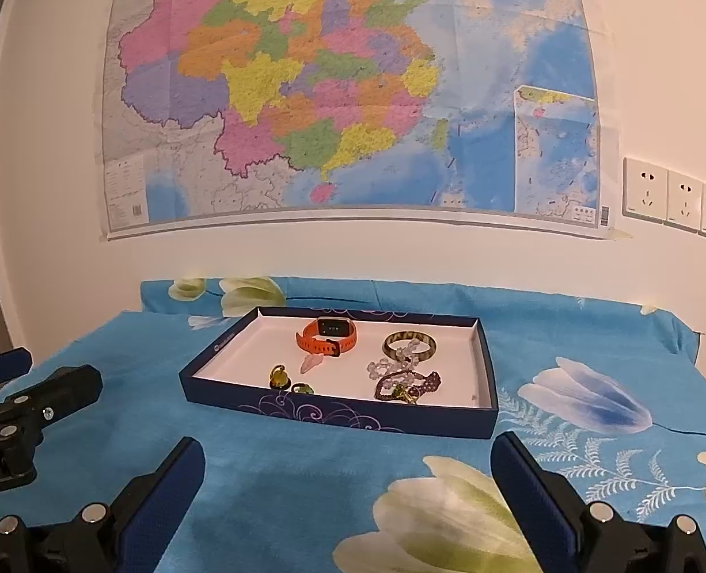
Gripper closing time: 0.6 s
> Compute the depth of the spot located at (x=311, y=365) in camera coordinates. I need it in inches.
14.9
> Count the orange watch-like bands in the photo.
There is one orange watch-like band.
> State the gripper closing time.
The gripper closing time is 0.6 s.
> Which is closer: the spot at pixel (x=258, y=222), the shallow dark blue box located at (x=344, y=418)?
shallow dark blue box located at (x=344, y=418)
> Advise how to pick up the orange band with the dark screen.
Grip it gently by the orange strap and avoid pressing on the screen.
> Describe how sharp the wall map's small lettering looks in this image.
The small lettering on the map is too blurry to read clearly.
